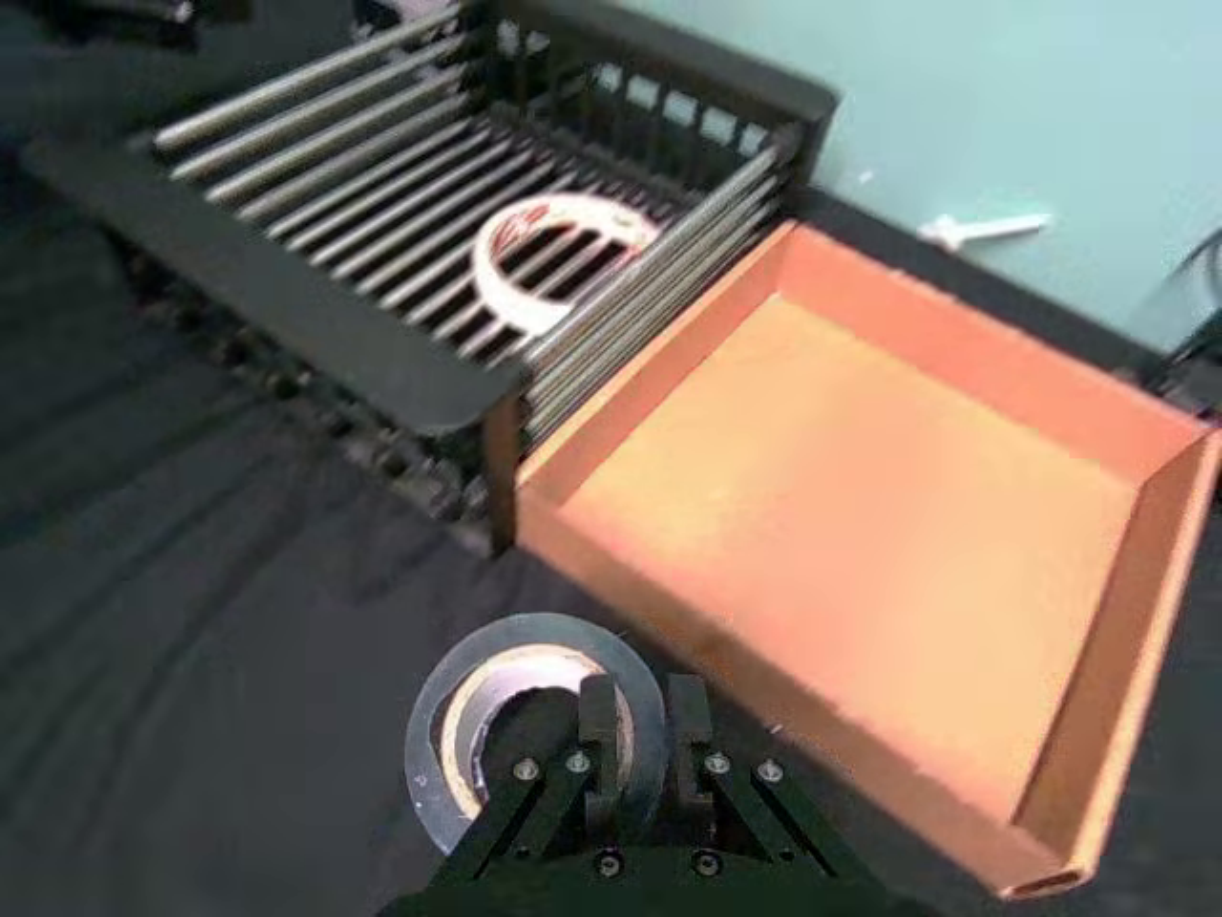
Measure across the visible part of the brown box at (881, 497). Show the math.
True size ≈ 20.3 cm
Endpoints: (662, 337), (1150, 695)
Size in the image = √((1150 − 662)² + (695 − 337)²) = 605 px
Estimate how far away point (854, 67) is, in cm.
40.9
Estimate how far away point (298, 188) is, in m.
0.365
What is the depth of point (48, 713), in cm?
23.5
